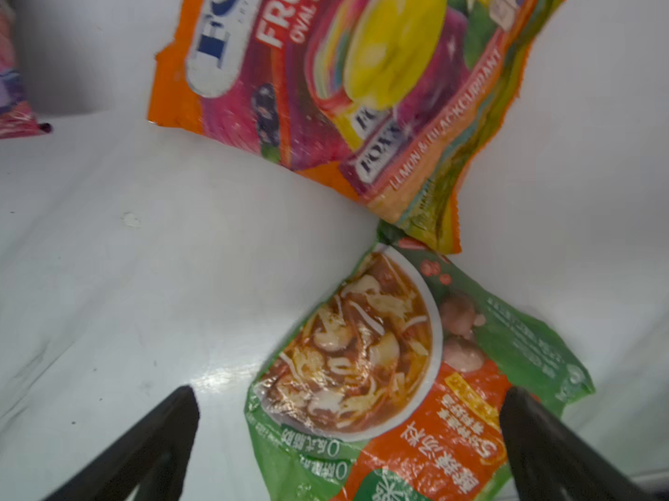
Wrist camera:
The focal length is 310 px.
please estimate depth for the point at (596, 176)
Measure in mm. 146 millimeters
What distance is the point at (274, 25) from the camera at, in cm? 11.7 centimeters
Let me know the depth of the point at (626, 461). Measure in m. 0.161 meters
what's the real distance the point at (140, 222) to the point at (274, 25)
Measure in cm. 11.6 centimeters
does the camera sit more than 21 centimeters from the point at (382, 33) Nope
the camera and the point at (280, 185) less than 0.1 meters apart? Nope
